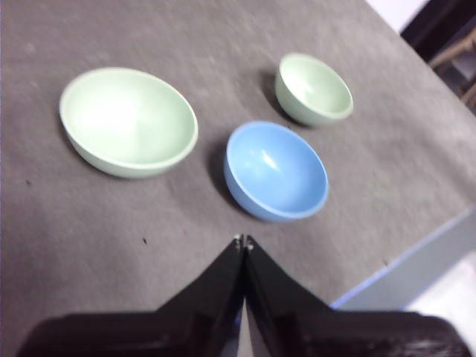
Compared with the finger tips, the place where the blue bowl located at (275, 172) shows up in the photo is higher.
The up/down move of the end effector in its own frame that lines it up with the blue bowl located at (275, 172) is 8 cm down.
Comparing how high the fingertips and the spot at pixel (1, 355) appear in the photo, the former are higher.
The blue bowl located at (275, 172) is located 33 cm from the end effector's fingertips.
